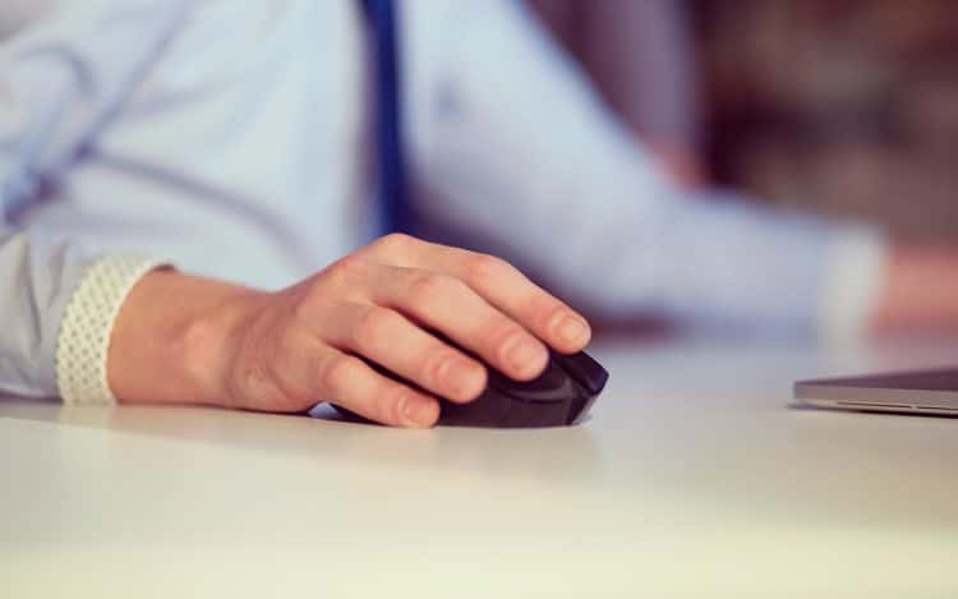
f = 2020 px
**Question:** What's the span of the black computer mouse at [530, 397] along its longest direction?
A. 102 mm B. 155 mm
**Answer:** A.

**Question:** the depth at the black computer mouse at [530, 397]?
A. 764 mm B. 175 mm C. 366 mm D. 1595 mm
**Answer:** A.

